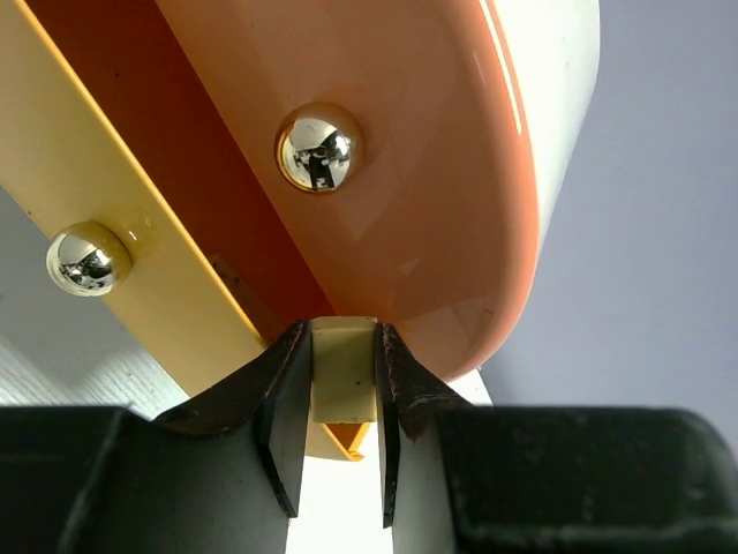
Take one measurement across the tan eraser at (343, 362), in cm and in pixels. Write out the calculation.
Real span ≈ 3.3 cm
Edge pixels: (343, 317), (343, 424)
Span in pixels = 424 − 317 = 107 px
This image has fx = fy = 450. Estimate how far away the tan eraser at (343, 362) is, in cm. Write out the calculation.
Distance from the camera = focal length × real span / span in pixels = 450 × 3.3 / 107 = 13.9 cm
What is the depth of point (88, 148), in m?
0.118
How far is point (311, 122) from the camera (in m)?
0.110
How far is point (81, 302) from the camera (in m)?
0.258
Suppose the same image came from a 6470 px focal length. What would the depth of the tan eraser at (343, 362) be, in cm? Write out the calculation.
Distance from the camera = focal length × real span / span in pixels = 6470 × 3.3 / 107 = 199.5 cm
